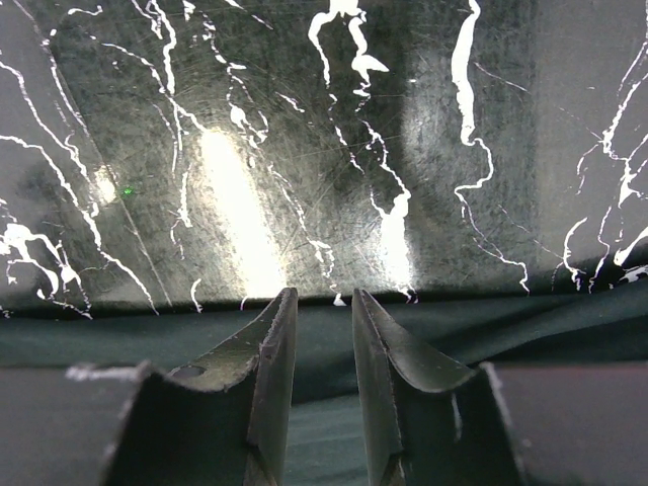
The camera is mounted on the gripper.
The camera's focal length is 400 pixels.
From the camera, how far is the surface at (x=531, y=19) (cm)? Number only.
14.5
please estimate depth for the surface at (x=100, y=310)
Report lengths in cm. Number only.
22.0
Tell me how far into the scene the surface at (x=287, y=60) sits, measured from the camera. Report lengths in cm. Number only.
15.5
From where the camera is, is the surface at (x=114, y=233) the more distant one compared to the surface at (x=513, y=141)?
Yep
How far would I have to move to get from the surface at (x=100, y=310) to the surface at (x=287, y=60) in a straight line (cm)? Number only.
16.9
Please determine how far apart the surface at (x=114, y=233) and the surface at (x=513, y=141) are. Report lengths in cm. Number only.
19.1
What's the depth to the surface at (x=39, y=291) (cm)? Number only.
21.6
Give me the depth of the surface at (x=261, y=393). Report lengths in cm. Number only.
7.8
